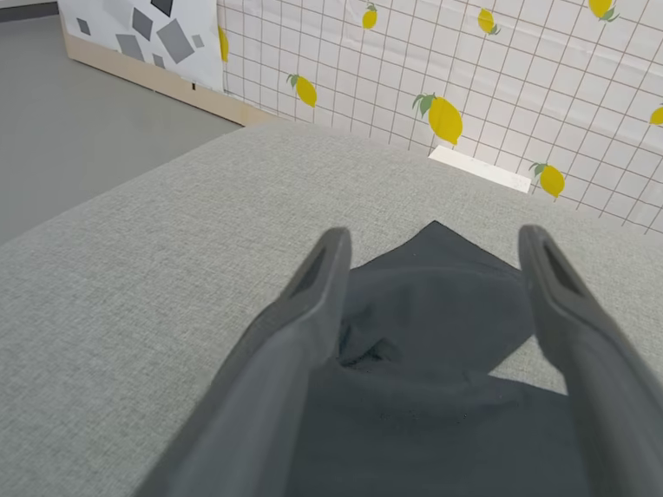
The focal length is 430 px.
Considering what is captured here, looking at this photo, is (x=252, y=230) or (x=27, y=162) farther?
(x=27, y=162)

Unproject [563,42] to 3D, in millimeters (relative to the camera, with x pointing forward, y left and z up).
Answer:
(645, -390, 353)

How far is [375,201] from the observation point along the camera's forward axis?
33.0 cm

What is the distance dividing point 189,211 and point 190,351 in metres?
0.12

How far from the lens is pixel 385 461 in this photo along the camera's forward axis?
0.611 feet

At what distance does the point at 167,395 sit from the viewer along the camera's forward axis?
0.688 feet

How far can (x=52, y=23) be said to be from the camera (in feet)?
4.87

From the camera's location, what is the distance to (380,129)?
914mm

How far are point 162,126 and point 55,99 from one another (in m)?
0.28

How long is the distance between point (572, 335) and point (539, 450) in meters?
0.15

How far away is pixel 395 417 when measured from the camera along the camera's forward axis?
197mm

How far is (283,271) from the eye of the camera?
268 millimetres

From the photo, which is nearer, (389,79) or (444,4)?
(444,4)

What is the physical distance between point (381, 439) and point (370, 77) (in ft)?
2.63

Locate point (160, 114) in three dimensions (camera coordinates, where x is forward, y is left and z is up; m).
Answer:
(1.120, 0.414, 0.333)

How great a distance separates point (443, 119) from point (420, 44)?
150mm

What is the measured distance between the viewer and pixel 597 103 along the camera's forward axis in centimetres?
66.8

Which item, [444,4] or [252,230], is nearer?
[252,230]

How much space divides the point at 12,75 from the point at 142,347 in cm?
129.3

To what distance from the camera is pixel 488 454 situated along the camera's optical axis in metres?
0.19

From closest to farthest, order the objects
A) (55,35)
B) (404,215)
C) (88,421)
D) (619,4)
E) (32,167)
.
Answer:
(88,421) → (404,215) → (619,4) → (32,167) → (55,35)

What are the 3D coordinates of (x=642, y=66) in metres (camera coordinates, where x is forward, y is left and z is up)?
(0.602, -0.509, 0.301)

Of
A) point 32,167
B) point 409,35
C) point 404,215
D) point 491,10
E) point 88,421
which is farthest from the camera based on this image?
point 32,167
